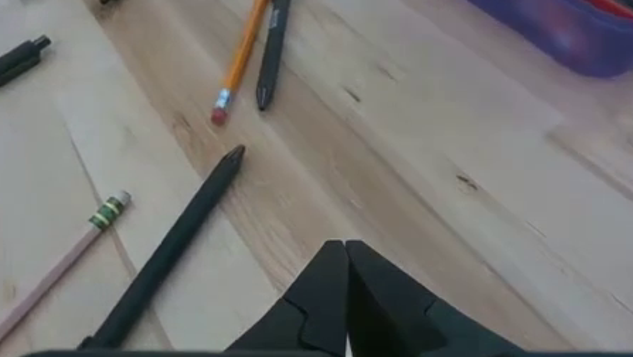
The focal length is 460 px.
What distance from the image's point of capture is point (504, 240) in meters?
0.197

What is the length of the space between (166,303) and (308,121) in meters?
0.113

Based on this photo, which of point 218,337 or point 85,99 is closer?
point 218,337

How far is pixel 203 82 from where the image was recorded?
25.5cm

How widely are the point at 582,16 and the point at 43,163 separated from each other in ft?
0.927

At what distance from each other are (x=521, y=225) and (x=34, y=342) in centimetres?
20.1

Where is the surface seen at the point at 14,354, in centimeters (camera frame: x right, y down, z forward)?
(-11.2, 6.5, 16.5)

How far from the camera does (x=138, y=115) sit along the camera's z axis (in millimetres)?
239

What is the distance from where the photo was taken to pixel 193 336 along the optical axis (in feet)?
0.560

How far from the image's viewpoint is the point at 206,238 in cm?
19.6

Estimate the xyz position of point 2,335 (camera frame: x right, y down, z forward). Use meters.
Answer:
(-0.119, 0.059, 0.169)

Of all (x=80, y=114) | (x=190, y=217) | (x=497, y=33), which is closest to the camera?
(x=190, y=217)

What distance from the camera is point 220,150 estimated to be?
0.225 m

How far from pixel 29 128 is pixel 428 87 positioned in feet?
0.698

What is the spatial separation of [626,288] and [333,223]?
11.9 centimetres

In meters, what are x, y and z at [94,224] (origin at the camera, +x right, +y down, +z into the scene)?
(-0.096, 0.020, 0.194)

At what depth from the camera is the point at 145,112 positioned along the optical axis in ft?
0.789

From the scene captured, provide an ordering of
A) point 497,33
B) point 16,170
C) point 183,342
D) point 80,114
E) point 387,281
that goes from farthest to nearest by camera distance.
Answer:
point 497,33, point 80,114, point 16,170, point 183,342, point 387,281

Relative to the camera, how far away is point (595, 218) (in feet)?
0.670

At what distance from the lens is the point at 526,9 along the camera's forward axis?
269 millimetres

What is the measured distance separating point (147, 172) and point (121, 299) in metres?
0.066

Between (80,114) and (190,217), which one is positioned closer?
(190,217)

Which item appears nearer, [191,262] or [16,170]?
[191,262]
